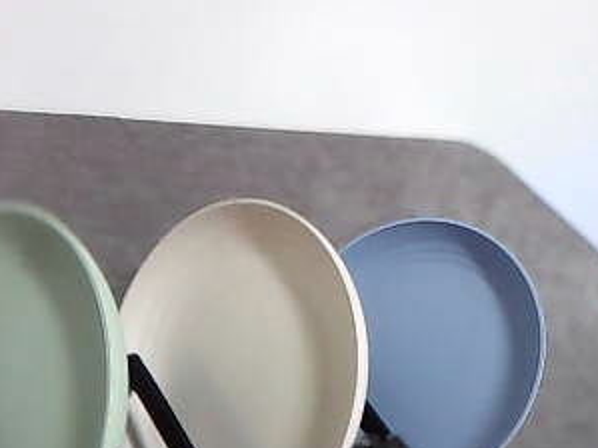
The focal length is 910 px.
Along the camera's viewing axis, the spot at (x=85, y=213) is 30.5 inches out.
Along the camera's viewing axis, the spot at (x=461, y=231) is 24.6 inches out.
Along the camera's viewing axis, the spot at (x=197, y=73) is 37.1 inches out.
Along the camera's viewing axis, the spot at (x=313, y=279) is 19.7 inches out.
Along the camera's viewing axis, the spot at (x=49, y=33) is 32.9 inches out.
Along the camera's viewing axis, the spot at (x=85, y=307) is 16.7 inches out.
